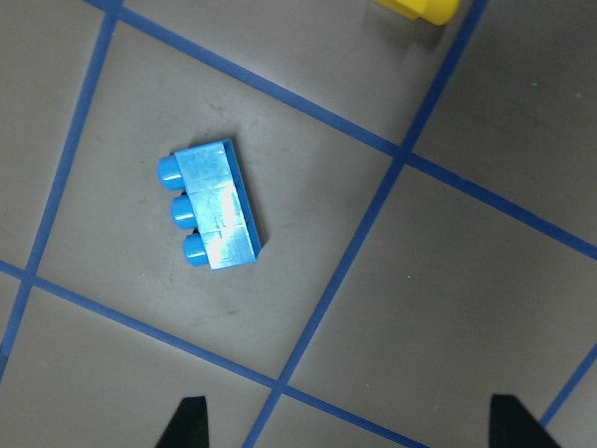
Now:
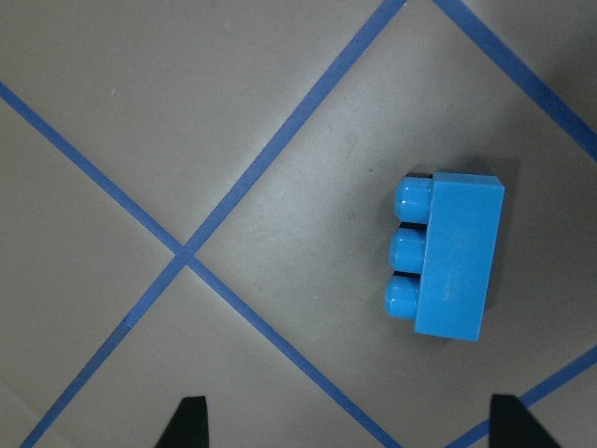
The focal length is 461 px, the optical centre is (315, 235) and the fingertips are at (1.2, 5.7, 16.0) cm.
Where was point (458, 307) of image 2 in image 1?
[233, 240]
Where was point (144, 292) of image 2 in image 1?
[8, 320]
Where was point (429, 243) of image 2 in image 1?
[193, 200]
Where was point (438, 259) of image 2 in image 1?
[204, 210]
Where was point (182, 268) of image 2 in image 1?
[31, 289]
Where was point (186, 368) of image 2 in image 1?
[70, 373]
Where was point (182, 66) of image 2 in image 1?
out of view
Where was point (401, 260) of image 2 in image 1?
[181, 221]
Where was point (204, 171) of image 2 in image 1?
[19, 205]
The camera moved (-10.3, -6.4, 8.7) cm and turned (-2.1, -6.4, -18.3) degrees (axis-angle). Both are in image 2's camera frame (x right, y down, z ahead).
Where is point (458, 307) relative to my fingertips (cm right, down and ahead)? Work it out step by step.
Match in image 1: (233, 240)
Lens distortion: small
Corrected for the turn = (233, 240) rotated by (2.1, 6.4, 18.3) degrees = (290, 206)
Parallax in x = 290 - 458 = -168 px
Pixels from centre = 290 - 315 = -25 px
Depth = (focal length · move right - pixels from centre · move ahead) / parallax = (461 · (-10.3) - (-25) · 8.7) / (-168) = (-4748.3 - (-217.5)) / (-168) = -4530.8 / (-168) = 27.0 cm
Right of the camera = (x - centre x) · depth / focal length = (458 - 315) · 27.0 / 461 = 8.4 cm
Down from the camera = (y - centre y) · depth / focal length = (307 - 235) · 27.0 / 461 = 4.2 cm
From the fingertips = (right, down, depth) - fingertips = (8.4, 4.2, 27.0) - (1.2, 5.7, 16.0) = (7.2, -1.5, 11.0) cm
Between the fingers? no
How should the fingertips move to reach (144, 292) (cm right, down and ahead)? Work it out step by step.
Match in image 1: (8, 320)
Lens distortion: small
Corrected for the turn = (8, 320) rotated by (2.1, 6.4, 18.3) degrees = (70, 212)
Parallax in y = 212 - 292 = -80 px
Pixels from centre = 212 - 235 = -23 px
Depth = (focal length · move down - pixels from centre · move ahead) / parallax = (461 · (-6.4) - (-23) · 8.7) / (-80) = (-2950.4 - (-200.1)) / (-80) = -2750.3 / (-80) = 34.4 cm
Right of the camera = (x - centre x) · depth / focal length = (144 - 315) · 34.4 / 461 = -12.8 cm
Down from the camera = (y - centre y) · depth / focal length = (292 - 235) · 34.4 / 461 = 4.3 cm
From the fingertips = (right, down, depth) - fingertips = (-12.8, 4.3, 34.4) - (1.2, 5.7, 16.0) = (-14.0, -1.4, 18.4) cm
Between the fingers? no
